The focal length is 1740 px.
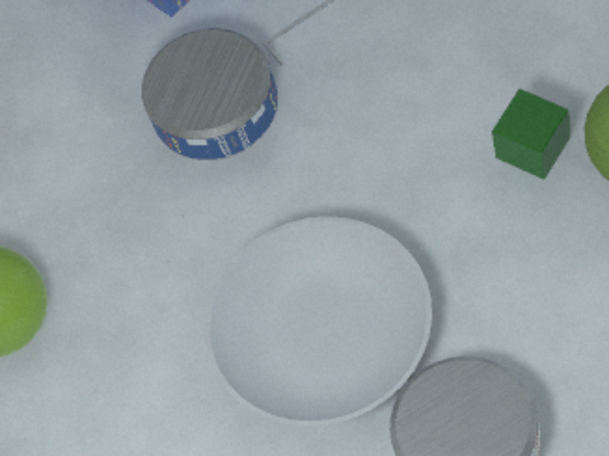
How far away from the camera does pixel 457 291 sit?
1.065 metres

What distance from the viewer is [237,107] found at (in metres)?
1.113

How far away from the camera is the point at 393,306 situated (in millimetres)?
1058

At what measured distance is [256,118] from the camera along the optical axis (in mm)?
1118

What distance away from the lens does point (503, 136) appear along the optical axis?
1.071 metres

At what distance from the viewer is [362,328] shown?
1.060 metres

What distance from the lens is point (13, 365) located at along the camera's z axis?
109.4cm
